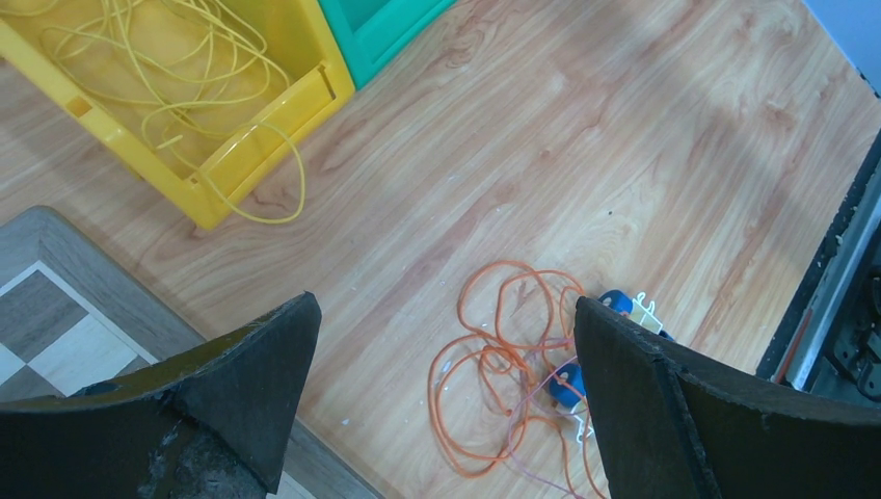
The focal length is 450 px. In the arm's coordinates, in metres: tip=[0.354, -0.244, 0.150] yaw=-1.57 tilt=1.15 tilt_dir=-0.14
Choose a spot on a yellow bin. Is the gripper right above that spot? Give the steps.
Yellow bin: at (234, 158)
Going straight down, the gripper lands at: (378, 332)
Error right in the picture ≈ -0.086 m
Error up in the picture ≈ 0.081 m
Picture right, in the arm's axes = (cos(yaw), sin(yaw)) = (cos(-1.57), sin(-1.57)) = (0.001, -1.000)
Picture up, in the arm's axes = (-sin(yaw), cos(yaw)) = (1.000, 0.001)
Move = error right · picture right + error up · picture up = -0.086 · (0.001, -1.000) + 0.081 · (1.000, 0.001) = (0.081, 0.086) m
Goal = tip + move = (0.354, -0.244) + (0.081, 0.086) = (0.435, -0.158) m
Distance to move = √(0.081² + 0.086²) = 0.118 m
Lined up (within 0.02 m)? 0.118 ≥ 0.02, so no
